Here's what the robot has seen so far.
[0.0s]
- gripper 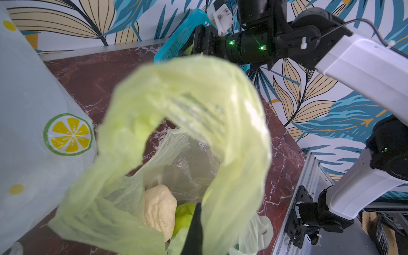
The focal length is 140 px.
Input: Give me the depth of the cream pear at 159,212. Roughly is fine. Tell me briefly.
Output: 26 cm, roughly.
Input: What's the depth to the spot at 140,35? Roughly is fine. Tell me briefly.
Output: 48 cm, roughly.
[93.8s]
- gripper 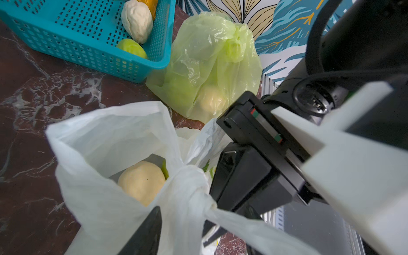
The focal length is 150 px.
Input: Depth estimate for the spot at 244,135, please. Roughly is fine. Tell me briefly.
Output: 10 cm or so.
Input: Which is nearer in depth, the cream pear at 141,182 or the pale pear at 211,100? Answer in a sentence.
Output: The closer one is the cream pear.
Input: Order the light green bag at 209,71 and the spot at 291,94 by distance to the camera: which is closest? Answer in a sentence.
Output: The spot at 291,94 is closer to the camera.
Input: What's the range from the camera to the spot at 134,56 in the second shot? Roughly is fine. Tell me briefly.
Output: 25 cm or so.
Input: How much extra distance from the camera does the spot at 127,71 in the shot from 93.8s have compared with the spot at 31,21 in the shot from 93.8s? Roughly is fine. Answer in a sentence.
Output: The spot at 127,71 in the shot from 93.8s is farther by 11 cm.
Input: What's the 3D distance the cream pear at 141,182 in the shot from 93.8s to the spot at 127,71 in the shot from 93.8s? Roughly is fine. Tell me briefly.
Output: Straight line: 21 cm.
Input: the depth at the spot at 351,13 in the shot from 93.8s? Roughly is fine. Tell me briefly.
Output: Somewhere near 10 cm.
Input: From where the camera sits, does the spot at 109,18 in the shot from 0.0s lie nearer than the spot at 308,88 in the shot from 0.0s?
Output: yes
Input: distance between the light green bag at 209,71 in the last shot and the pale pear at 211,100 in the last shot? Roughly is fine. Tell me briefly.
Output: Just about 7 cm.
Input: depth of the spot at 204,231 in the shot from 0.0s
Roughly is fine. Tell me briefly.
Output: About 7 cm from the camera.
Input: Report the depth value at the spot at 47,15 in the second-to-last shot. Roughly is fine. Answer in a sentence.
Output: I'd say 30 cm.
